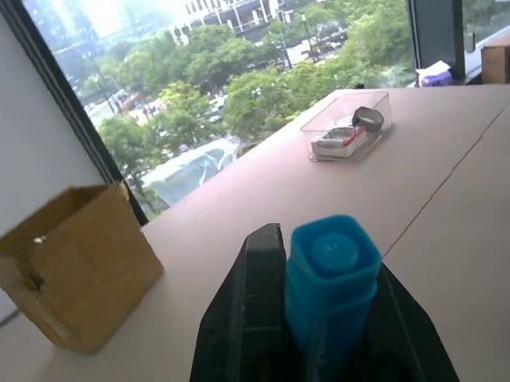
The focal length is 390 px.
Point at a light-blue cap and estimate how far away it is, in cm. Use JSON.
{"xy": [331, 278], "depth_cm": 5.7}
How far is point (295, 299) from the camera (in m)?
0.061
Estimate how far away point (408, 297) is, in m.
0.071
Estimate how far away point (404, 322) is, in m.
0.065
